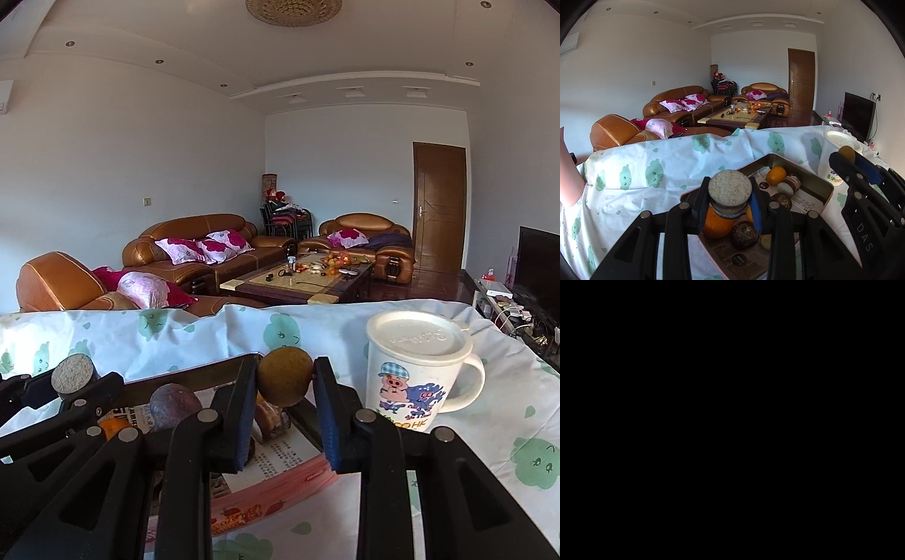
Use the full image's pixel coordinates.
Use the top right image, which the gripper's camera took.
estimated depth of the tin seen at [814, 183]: 19.1 centimetres
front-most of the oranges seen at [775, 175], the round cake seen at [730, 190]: the round cake
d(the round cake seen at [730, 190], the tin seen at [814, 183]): 18.3 centimetres
